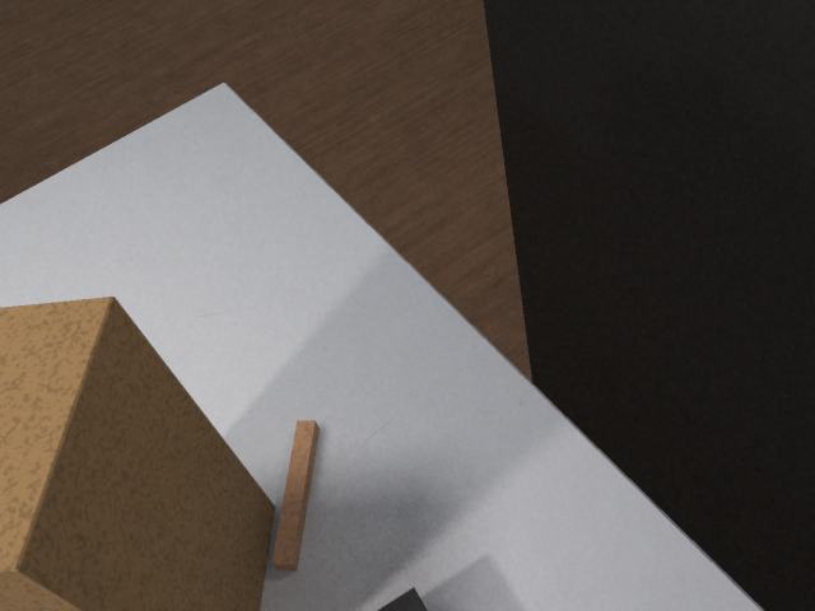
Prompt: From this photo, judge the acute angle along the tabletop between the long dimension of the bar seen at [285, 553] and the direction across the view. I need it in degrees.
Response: ~86 deg.

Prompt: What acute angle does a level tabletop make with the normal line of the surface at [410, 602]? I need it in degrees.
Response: ~90 deg.

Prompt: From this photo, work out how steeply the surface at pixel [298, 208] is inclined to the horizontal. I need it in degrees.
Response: ~0 deg.

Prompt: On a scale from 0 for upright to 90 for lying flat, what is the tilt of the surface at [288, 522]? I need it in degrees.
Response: ~90 deg.

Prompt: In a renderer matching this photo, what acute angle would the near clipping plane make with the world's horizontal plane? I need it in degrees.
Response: ~40 deg.

